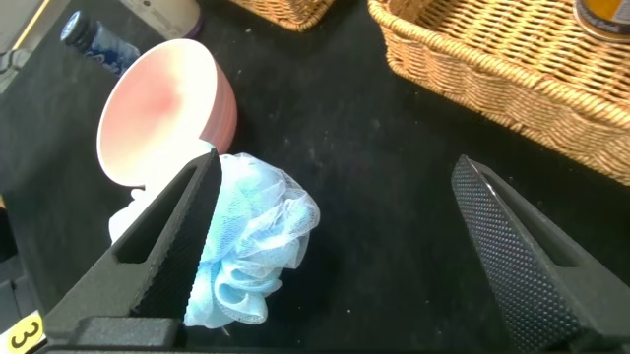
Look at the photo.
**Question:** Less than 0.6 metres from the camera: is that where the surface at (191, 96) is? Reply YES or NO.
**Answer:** YES

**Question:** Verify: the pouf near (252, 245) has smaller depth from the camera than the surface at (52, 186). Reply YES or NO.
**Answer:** YES

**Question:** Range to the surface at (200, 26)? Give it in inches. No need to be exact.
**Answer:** 17 inches

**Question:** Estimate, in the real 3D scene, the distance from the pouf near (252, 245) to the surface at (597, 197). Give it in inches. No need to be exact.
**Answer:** 9 inches

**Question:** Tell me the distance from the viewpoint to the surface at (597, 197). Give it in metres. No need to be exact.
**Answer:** 0.20 metres

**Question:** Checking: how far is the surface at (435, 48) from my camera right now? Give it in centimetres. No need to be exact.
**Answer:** 20 centimetres

